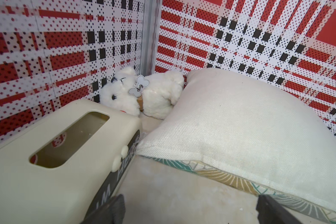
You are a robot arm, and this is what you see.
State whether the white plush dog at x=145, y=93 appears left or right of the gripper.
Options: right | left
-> left
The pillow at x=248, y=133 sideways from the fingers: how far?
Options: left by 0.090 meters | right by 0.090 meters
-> right by 0.090 meters
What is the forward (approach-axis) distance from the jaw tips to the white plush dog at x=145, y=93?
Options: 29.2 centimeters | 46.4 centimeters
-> 29.2 centimeters
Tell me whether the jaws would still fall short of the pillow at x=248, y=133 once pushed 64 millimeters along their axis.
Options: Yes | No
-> Yes
